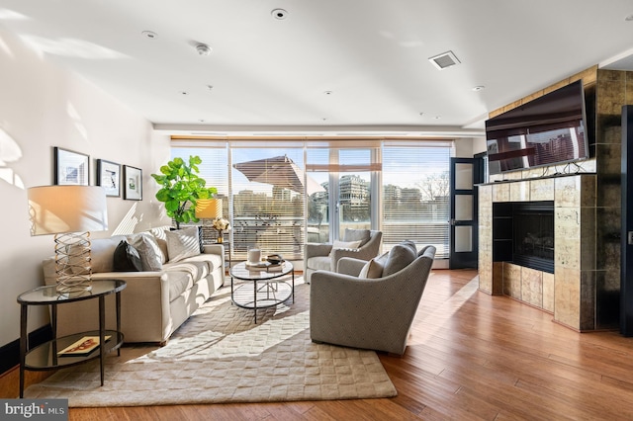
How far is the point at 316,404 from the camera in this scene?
178 cm

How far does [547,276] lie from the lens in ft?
11.0

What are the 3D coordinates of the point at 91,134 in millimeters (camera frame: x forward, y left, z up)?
(3234, 2536, 853)

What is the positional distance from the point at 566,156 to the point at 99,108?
518 centimetres

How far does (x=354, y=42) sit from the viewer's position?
2.37 metres

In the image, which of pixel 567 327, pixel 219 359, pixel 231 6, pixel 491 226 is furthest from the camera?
pixel 491 226

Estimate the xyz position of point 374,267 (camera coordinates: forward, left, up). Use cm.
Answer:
(242, -49, -48)

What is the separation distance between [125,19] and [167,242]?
274 cm

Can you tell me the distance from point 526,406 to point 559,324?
1748 mm

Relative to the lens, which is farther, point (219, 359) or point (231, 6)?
point (219, 359)

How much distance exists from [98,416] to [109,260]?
55.9 inches

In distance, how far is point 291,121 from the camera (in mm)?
4543

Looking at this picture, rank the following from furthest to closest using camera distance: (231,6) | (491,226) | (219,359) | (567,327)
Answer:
(491,226) → (567,327) → (219,359) → (231,6)

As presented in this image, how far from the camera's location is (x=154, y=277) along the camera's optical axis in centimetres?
244

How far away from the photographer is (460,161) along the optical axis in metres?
5.38

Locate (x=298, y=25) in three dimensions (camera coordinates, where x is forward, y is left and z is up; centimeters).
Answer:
(213, 14, 138)

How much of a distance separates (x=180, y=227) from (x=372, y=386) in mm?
4197

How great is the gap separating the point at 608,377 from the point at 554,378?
420 mm

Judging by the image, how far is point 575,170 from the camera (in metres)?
3.00

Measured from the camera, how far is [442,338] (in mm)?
2648

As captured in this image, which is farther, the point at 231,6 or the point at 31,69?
the point at 31,69

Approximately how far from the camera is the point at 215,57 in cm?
260

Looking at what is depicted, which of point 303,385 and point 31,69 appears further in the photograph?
point 31,69
